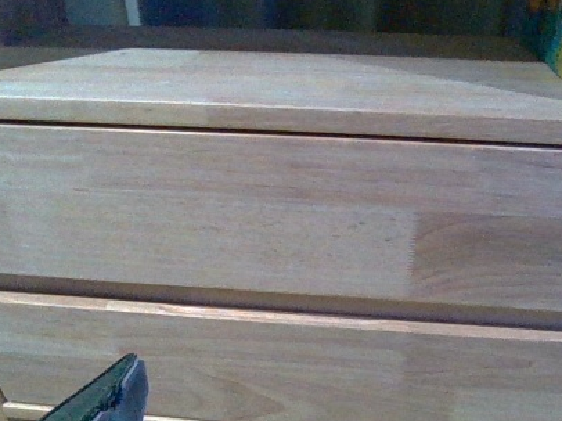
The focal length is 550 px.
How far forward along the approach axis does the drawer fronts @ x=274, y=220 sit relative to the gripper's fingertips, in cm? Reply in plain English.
In the gripper's forward direction, the gap from the tips to the drawer fronts @ x=274, y=220 measures 29.0 cm.
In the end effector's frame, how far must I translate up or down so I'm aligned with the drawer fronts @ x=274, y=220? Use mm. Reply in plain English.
The TCP, moving up or down in the gripper's own frame to center on the drawer fronts @ x=274, y=220, needs to go 107 mm down.
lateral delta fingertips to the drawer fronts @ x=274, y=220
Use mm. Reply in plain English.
Compared with the fingertips, the drawer fronts @ x=274, y=220 sits off to the side by 38 mm to the left.
